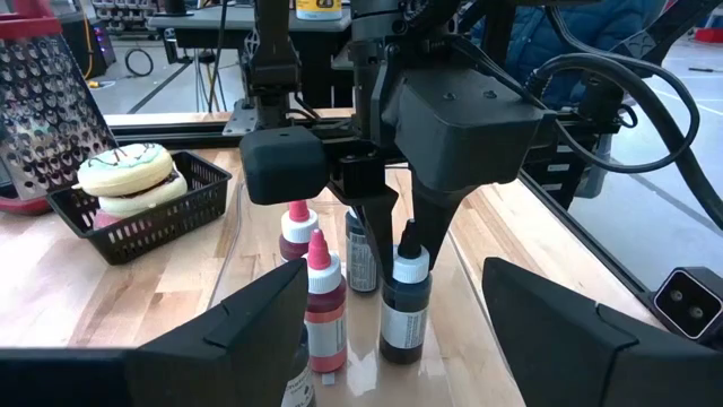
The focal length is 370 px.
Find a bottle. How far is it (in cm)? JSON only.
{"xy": [408, 289], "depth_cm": 23.9}
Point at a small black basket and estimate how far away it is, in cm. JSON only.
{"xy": [127, 239], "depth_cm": 35.8}
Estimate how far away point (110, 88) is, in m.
3.612
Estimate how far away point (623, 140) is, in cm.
273.3
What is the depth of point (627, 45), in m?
0.605
